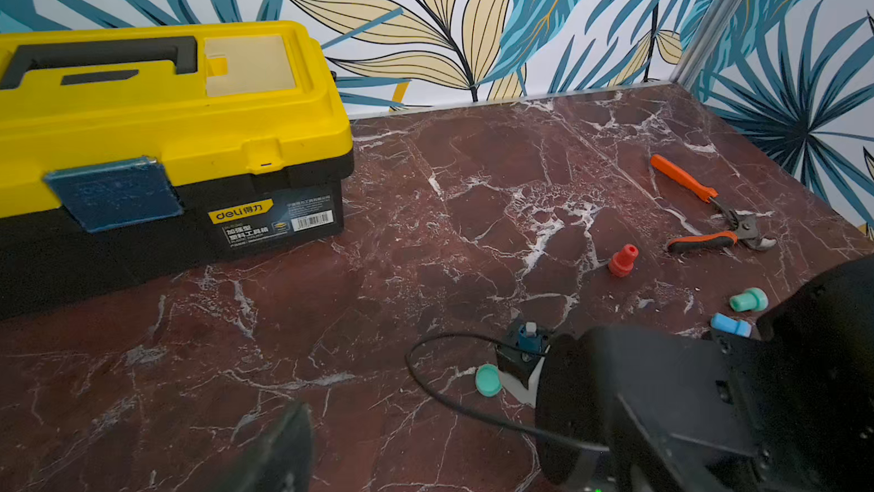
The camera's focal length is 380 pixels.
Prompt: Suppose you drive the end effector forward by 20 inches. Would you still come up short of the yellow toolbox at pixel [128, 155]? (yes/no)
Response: No.

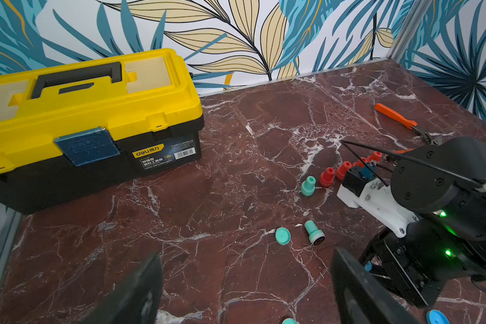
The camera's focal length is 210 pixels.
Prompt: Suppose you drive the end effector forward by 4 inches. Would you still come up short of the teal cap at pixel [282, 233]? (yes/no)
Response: Yes.

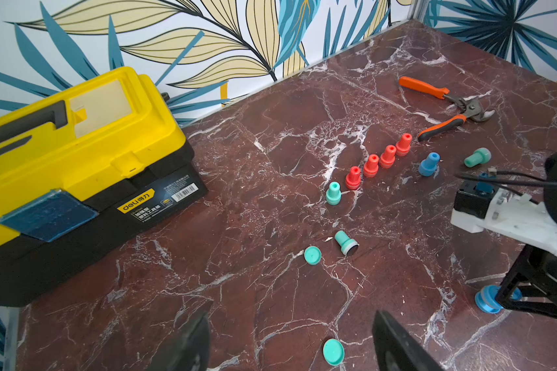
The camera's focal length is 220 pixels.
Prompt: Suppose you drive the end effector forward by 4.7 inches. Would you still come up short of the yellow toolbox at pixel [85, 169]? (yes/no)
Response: Yes.

